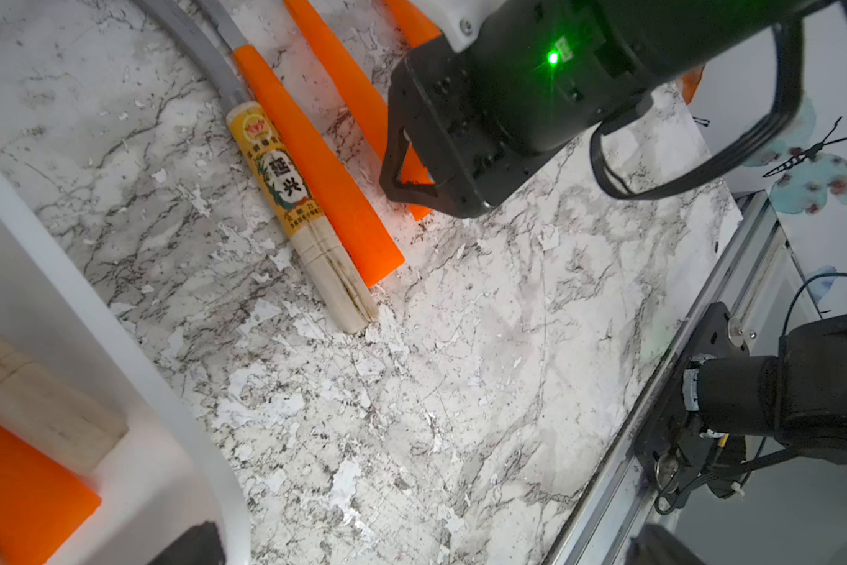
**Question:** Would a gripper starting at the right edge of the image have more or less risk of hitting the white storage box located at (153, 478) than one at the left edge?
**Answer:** Less

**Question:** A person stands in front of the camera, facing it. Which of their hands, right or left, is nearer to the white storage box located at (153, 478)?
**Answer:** Right

